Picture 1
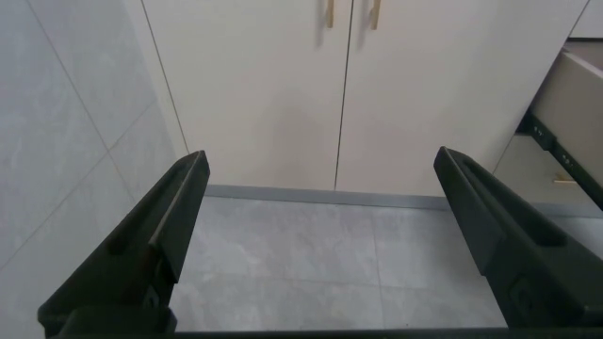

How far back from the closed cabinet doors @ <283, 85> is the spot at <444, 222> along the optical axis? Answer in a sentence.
Relative to the camera, the spot at <444, 222> is deeper than the closed cabinet doors @ <283, 85> by 278 mm.
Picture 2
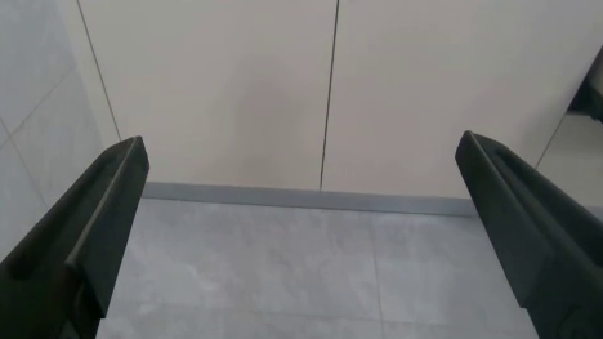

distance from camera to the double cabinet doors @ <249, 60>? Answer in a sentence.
The double cabinet doors @ <249, 60> sit 683 mm from the camera.
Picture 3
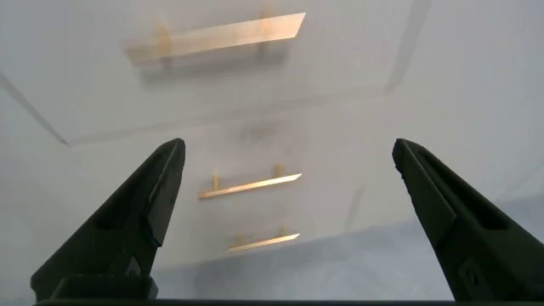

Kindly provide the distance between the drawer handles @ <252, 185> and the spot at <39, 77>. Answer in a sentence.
In the real scene, the drawer handles @ <252, 185> and the spot at <39, 77> are separated by 271 mm, point to point.
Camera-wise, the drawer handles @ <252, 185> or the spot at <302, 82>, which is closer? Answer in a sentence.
Comparing the drawer handles @ <252, 185> and the spot at <302, 82>, the smaller distance from the camera belongs to the spot at <302, 82>.
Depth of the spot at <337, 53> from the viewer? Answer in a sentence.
The depth at the spot at <337, 53> is 282 mm.
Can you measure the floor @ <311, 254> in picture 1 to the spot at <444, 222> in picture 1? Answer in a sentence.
The real-world distance between the floor @ <311, 254> in picture 1 and the spot at <444, 222> in picture 1 is approximately 436 mm.
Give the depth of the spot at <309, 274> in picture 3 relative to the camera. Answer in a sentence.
Seen from the camera, the spot at <309, 274> in picture 3 lies at a depth of 743 mm.
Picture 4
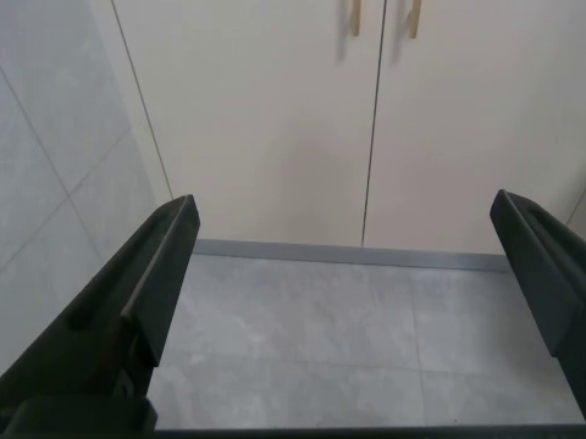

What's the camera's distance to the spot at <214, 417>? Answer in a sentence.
Along the camera's viewing axis, the spot at <214, 417> is 731 mm out.
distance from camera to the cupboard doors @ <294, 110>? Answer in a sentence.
The cupboard doors @ <294, 110> sit 677 mm from the camera.
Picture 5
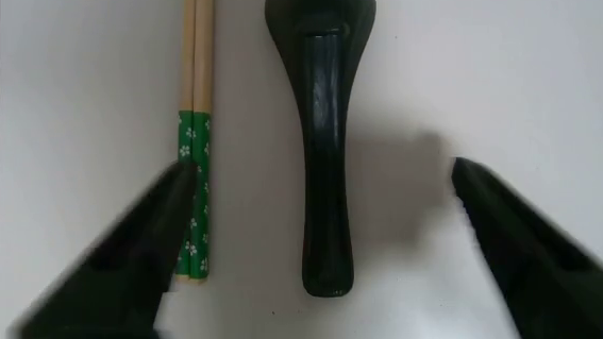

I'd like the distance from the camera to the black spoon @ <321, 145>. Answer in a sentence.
As far as I can tell, the black spoon @ <321, 145> is 144 mm from the camera.
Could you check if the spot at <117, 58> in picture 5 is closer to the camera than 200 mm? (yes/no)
Yes.
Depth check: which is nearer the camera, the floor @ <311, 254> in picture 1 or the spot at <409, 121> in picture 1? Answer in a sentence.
Of the floor @ <311, 254> in picture 1 and the spot at <409, 121> in picture 1, the one in front from the camera's view is the spot at <409, 121> in picture 1.
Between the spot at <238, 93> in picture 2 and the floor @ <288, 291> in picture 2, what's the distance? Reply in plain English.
Straight-line distance, the spot at <238, 93> in picture 2 to the floor @ <288, 291> in picture 2: 406 mm.
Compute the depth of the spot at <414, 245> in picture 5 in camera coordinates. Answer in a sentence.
Along the camera's viewing axis, the spot at <414, 245> in picture 5 is 158 mm out.
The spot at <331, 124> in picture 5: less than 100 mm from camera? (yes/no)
No.
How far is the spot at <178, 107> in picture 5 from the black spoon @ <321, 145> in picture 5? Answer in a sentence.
The direct distance between the spot at <178, 107> in picture 5 and the black spoon @ <321, 145> in picture 5 works out to 70 mm.
